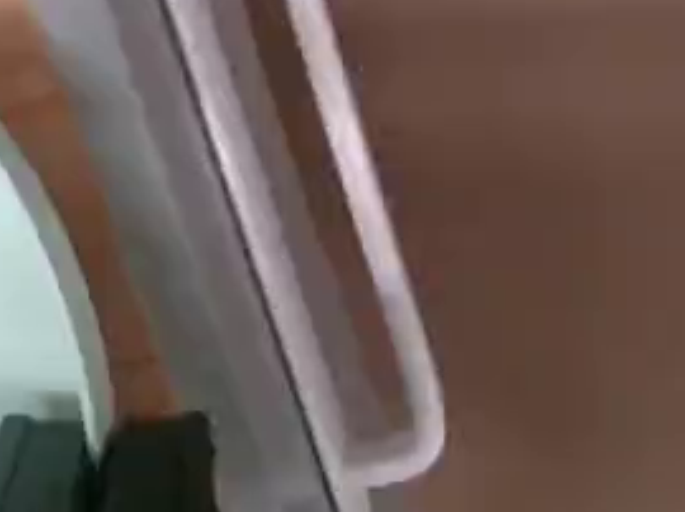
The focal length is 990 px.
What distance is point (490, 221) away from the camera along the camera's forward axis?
1.712 ft

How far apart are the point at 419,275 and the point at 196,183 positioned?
1.074 ft

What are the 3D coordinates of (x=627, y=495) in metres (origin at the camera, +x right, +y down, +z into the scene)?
(0.150, 0.127, 0.578)

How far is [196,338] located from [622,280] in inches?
13.98

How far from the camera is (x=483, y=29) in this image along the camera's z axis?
1.584ft

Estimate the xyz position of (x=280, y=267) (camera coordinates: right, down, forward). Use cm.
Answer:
(-1.6, 0.3, 25.2)

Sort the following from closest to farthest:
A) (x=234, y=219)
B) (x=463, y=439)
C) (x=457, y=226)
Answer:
(x=234, y=219) → (x=457, y=226) → (x=463, y=439)

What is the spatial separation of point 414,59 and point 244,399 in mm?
300

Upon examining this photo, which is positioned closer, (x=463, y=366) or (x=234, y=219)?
(x=234, y=219)

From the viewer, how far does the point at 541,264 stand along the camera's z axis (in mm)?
529

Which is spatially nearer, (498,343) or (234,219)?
(234,219)

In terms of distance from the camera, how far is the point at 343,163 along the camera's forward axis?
0.249m

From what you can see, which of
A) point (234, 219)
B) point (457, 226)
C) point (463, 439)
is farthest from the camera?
point (463, 439)

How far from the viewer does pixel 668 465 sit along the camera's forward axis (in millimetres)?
569

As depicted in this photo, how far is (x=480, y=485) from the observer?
0.586m

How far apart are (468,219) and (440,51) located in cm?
8.9

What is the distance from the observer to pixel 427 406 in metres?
0.271

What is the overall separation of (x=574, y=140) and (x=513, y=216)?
4.9 centimetres

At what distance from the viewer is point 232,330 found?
0.223 m

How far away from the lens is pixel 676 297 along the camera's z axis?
20.87 inches

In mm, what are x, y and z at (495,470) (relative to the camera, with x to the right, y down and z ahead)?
(82, 117, 581)
